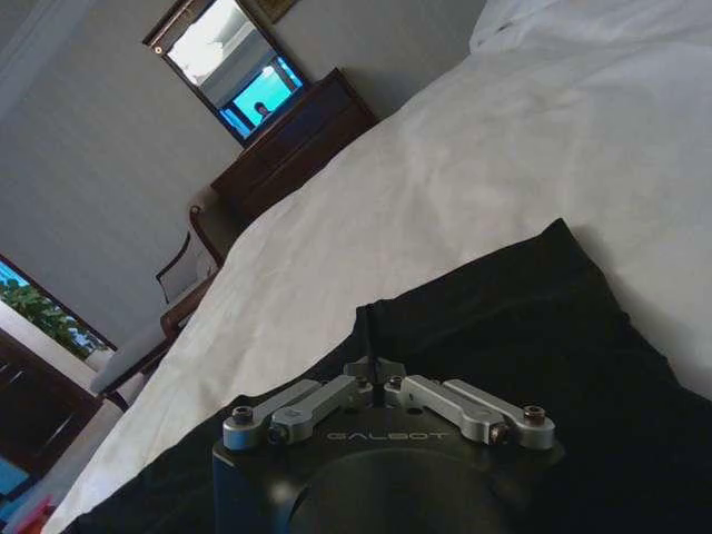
What distance separates the black fabric at x=523, y=322 from the spot at x=473, y=115?
a. 91.4 centimeters
b. 63.4 centimeters
c. 44.0 centimeters
=> c
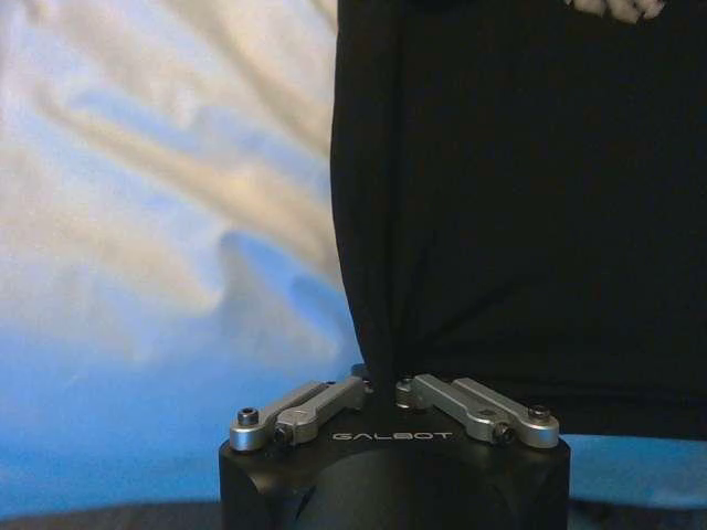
What distance separates the spot at x=31, y=349 from the spot at x=114, y=215?
a. 8.0 centimeters
b. 14.8 centimeters
=> a
